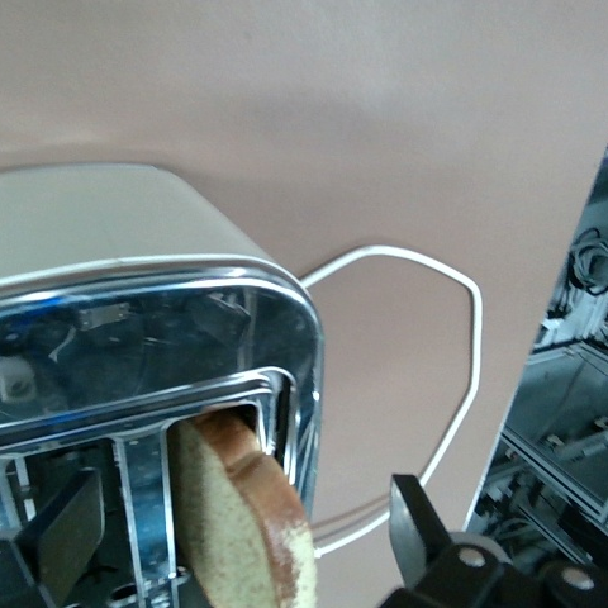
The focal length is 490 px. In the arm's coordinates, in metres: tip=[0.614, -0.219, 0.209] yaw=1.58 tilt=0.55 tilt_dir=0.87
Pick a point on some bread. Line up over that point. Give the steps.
Bread: at (242, 525)
Where the gripper would land: (217, 423)
Error right in the picture ≈ -0.002 m
Error up in the picture ≈ -0.027 m
Picture right, in the arm's axes = (cos(yaw), sin(yaw)) = (cos(1.58), sin(1.58)) = (-0.009, 1.000)
Picture up, in the arm's axes = (-sin(yaw), cos(yaw)) = (-1.000, -0.009)
Move = error right × picture right + error up × picture up = -0.002 × (-0.009, 1.000) + (-0.027) × (-1.000, -0.009) = (0.027, -0.002) m
Target = tip + move = (0.614, -0.219) + (0.027, -0.002) = (0.641, -0.221) m
Length of the move = √(0.027² + (-0.002)²) = 0.027 m
Lined up to begin with (within 0.02 m)? 0.027 ≥ 0.02, so no
